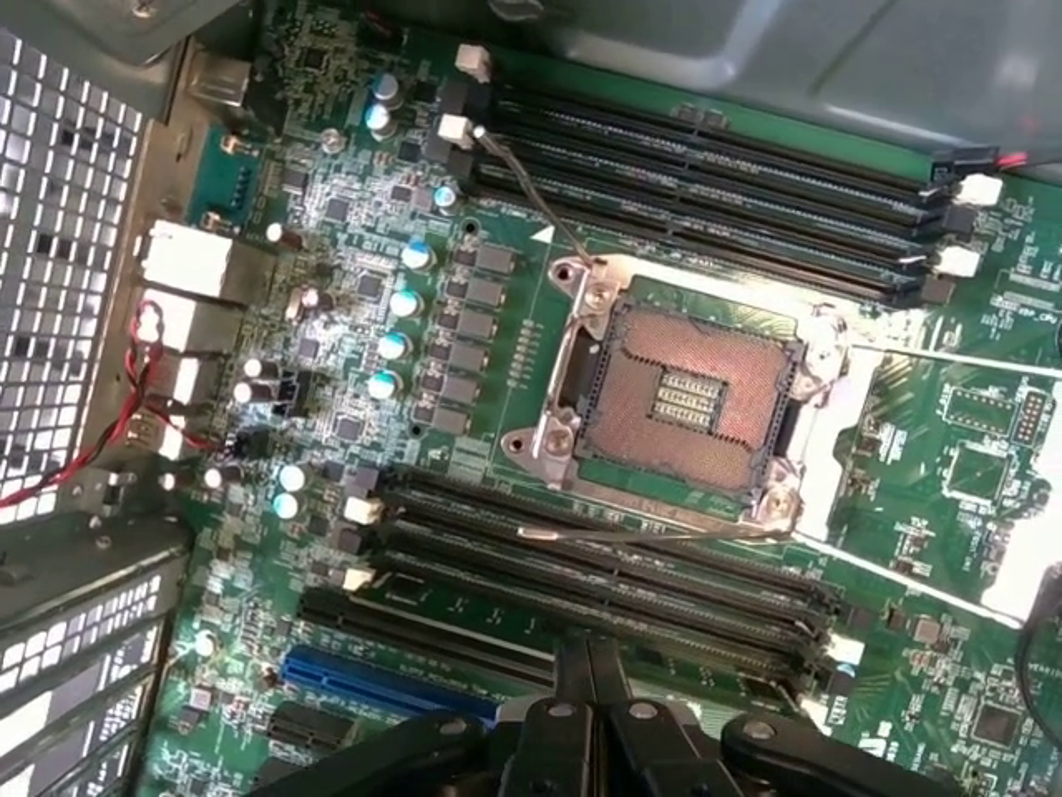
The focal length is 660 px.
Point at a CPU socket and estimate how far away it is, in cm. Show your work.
Location: (687, 419)
Opposite edges: (557, 361), (834, 439)
Apparent size = √((834 − 557)² + (439 − 361)²) = 288 px
True size ≈ 8.6 cm
Depth = focal length × true size ÷ apparent size = 660 × 8.6 ÷ 288 = 19.7 cm
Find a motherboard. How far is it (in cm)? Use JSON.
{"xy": [769, 341], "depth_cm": 20.1}
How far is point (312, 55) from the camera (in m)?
0.207
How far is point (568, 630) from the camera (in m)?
0.202
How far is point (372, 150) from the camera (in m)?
0.208
